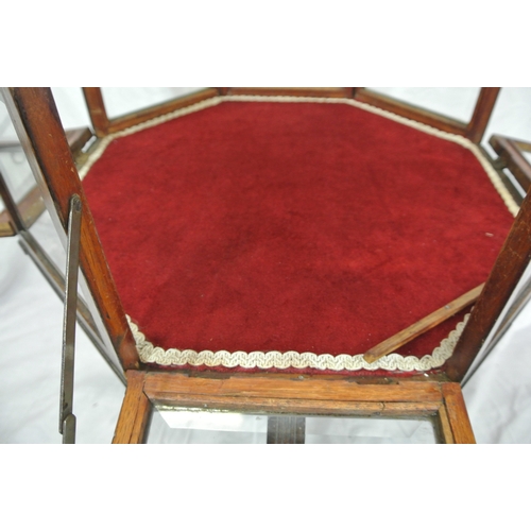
Prompt: Length of the glass display panel @ x=259, y=429? Round it. Say it as you would aloud.
Response: nine inches

Prompt: How much distance lies between the red velvet lining @ x=291, y=226 and the metal rod @ x=70, y=322, point to point? Round it. Say it as you would aloud.
Response: eleven inches

Prompt: Roughly how long would you say the oak wood frame @ x=291, y=399 is? Round it. Say it as you would aloud.
Response: ten inches

Prompt: Which is farther from the spot the photo was taken from, the red velvet lining or the oak wood frame @ x=291, y=399?
Response: the red velvet lining

Prompt: Find the distance between the metal rod @ x=70, y=322 and the camera. Round it. Say it as you would aloud.
Response: nineteen inches

